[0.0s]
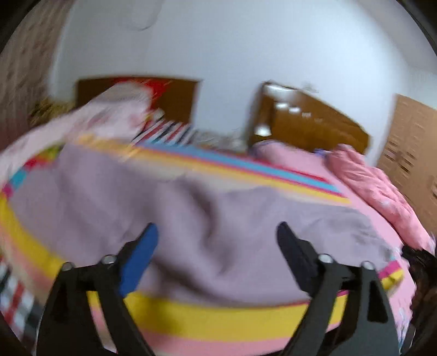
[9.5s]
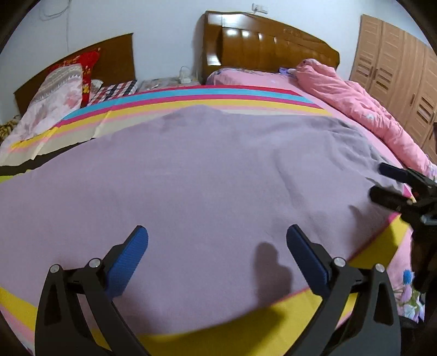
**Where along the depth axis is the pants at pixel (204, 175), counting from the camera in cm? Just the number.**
18

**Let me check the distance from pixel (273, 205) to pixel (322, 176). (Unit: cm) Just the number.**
9

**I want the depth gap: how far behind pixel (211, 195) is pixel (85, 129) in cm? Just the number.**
8

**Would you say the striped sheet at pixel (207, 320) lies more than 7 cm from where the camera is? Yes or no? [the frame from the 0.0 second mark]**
Yes.

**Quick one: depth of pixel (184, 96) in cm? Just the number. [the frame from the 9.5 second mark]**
35

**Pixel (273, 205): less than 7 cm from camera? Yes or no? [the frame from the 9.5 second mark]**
No.

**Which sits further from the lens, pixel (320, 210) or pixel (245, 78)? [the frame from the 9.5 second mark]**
pixel (245, 78)

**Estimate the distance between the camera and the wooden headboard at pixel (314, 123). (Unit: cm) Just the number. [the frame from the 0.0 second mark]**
141

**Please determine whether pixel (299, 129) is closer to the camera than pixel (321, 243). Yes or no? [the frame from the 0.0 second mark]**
No.

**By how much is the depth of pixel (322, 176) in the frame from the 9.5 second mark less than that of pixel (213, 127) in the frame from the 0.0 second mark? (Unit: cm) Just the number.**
136

